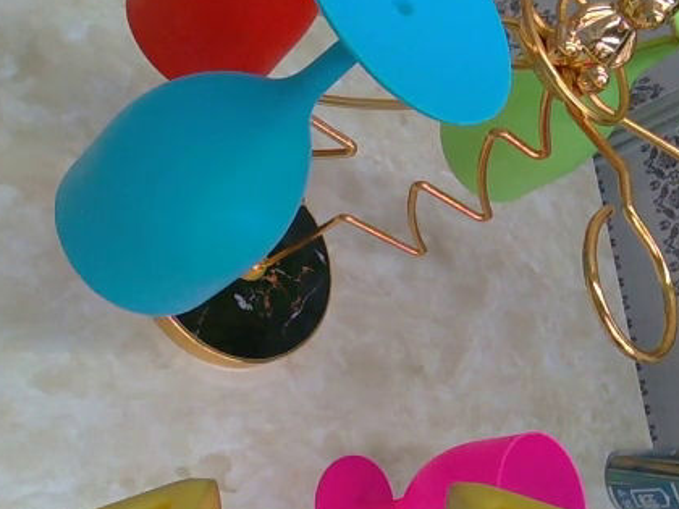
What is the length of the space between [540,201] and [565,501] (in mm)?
463

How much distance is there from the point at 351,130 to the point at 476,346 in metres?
0.239

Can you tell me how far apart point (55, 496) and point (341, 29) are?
0.323 meters

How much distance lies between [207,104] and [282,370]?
0.296m

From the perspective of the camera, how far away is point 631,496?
2.157 ft

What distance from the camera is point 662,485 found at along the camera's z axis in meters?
0.633

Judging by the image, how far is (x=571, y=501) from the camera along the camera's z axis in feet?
1.227

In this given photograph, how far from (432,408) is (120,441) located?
0.905ft

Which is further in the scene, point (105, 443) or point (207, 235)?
point (105, 443)

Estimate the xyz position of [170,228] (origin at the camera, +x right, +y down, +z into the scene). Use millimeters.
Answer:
(-58, -9, 217)

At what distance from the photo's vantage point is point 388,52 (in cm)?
15.2

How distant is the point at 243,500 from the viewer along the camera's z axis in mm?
419

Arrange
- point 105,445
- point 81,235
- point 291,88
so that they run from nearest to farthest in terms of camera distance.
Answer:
point 291,88, point 81,235, point 105,445

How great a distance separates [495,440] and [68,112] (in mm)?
349

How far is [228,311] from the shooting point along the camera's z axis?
17.12 inches

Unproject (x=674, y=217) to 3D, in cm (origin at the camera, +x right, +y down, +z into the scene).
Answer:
(45.1, -5.0, 86.0)

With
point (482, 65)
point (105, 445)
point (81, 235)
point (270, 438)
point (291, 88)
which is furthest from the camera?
point (270, 438)

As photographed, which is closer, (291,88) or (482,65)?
(482,65)

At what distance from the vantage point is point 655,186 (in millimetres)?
888

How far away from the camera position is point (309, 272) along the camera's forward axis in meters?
0.489

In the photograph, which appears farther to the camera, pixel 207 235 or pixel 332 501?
pixel 332 501

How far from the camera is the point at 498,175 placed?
35.9 centimetres

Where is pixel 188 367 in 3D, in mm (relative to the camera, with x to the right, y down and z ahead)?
(-102, 77, 426)
